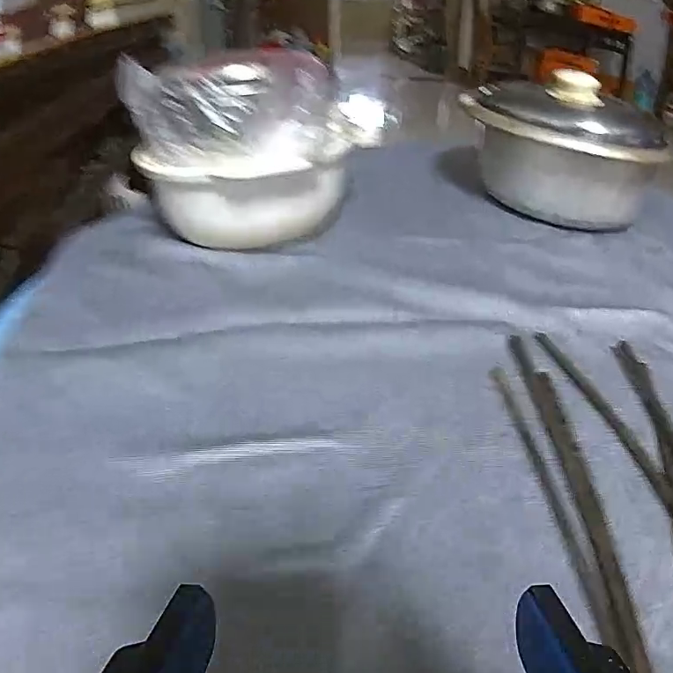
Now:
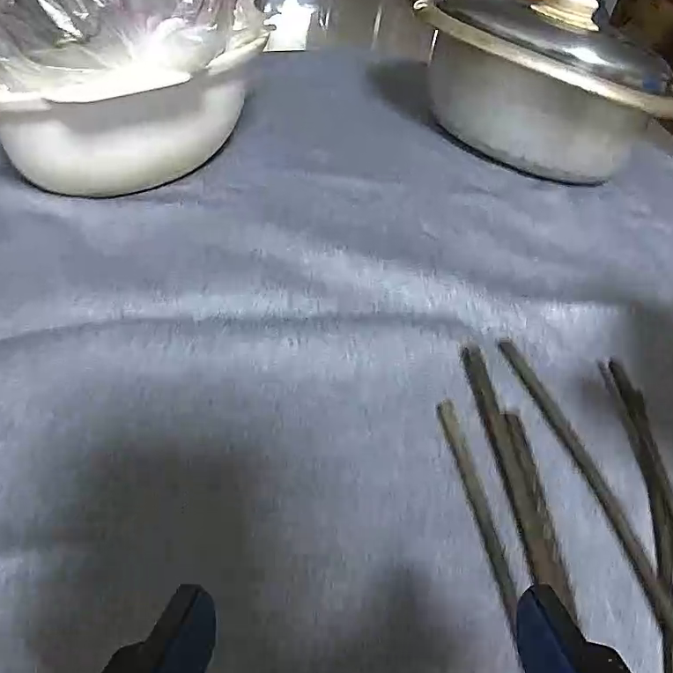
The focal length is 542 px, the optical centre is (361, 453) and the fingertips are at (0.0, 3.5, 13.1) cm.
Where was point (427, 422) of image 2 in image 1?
[483, 380]
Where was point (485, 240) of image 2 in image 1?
[524, 272]
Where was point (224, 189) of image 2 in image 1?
[333, 247]
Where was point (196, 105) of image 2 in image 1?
[314, 184]
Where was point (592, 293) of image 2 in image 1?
[608, 303]
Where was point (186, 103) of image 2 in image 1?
[306, 182]
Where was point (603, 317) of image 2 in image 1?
[616, 317]
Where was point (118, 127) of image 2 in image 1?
[258, 197]
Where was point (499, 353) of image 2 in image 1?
[534, 340]
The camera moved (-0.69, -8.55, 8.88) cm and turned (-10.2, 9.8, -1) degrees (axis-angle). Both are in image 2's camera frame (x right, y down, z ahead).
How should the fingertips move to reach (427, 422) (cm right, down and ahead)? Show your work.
Match in image 1: (483, 380)
Lens distortion: small
Corrected for the turn = (483, 380) rotated by (10.2, -9.8, 1) degrees = (393, 282)
Shift in y = 282 − 422 = -140 px
Pixels from centre = 282 − 453 = -171 px
Depth = (focal length × move down − pixels from centre × move ahead) / shift = (542 × (-8.55) − (-171) × 8.88) / (-140) = (-4634.1 − (-1518.48)) / (-140) = -3115.62 / (-140) = 22.3 cm
Right of the camera = (x − centre x) × depth / focal length = (427 − 361) × 22.3 / 542 = 2.7 cm
Down from the camera = (y − centre y) × depth / focal length = (422 − 453) × 22.3 / 542 = -1.3 cm
Offset = (right, down, depth) − fingertips = (2.7, -1.3, 22.3) − (0.0, 3.5, 13.1) = (2.7, -4.8, 9.2) cm
Between the fingers? no
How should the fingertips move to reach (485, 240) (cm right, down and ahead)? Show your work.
Match in image 1: (524, 272)
Lens distortion: large, but it has little effect on this depth
Corrected for the turn = (524, 272) rotated by (10.2, -9.8, 1) degrees = (439, 168)
Shift in y = 168 − 240 = -72 px
Pixels from centre = 168 − 453 = -285 px
Depth = (focal length × move down − pixels from centre × move ahead) / shift = (542 × (-8.55) − (-285) × 8.88) / (-72) = (-4634.1 − (-2530.8)) / (-72) = -2103.3 / (-72) = 29.2 cm
Right of the camera ≈ 7.2 cm
Down from the camera ≈ -12.4 cm
Offset = (right, down, depth) − fingertips = (7.2, -12.4, 29.2) − (0.0, 3.5, 13.1) = (7.2, -15.9, 16.1) cm
Between the fingers? no
